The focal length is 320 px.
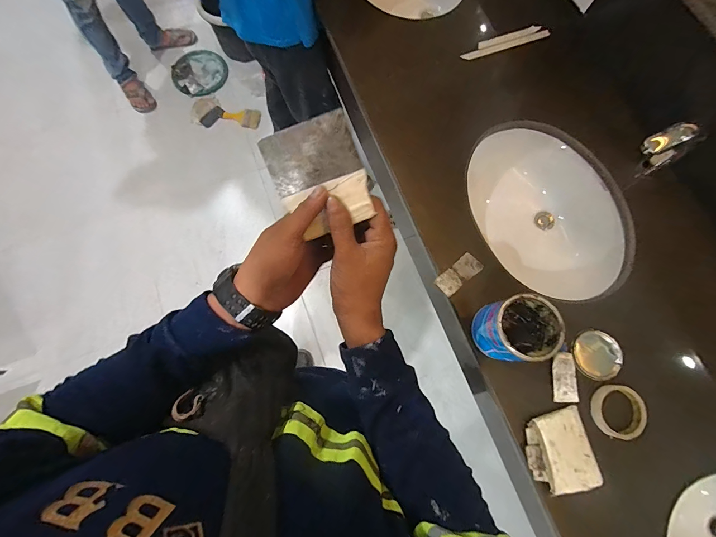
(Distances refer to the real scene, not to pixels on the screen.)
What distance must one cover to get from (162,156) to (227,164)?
0.368 meters

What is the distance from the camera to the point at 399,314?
4.852ft

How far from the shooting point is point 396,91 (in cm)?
87.1

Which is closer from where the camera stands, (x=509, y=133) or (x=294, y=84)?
(x=509, y=133)

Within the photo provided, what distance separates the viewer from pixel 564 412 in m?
0.600

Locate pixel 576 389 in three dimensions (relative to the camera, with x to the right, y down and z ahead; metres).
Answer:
(0.419, 0.233, 0.618)

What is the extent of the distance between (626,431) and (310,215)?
713 mm

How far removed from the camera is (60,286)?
167.3cm

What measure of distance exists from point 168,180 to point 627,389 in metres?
2.183

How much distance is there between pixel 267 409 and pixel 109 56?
212.6 centimetres

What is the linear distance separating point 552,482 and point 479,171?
713 mm

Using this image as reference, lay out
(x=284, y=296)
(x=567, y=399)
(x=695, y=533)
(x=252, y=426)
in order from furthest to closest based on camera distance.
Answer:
(x=695, y=533), (x=567, y=399), (x=284, y=296), (x=252, y=426)

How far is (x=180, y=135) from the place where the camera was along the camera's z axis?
1820 mm

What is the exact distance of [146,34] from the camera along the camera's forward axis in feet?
5.653

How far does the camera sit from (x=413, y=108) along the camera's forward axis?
89.4 centimetres

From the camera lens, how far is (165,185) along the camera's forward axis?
187.2 cm

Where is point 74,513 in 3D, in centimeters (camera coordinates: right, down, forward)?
(-16.2, 14.0, 18.5)

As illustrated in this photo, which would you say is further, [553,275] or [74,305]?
[74,305]

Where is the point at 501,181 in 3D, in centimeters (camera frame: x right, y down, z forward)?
(40.1, -24.3, 90.2)

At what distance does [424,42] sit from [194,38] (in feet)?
5.653

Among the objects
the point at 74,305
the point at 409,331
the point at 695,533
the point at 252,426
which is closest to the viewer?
the point at 252,426

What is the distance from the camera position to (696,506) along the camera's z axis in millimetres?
745
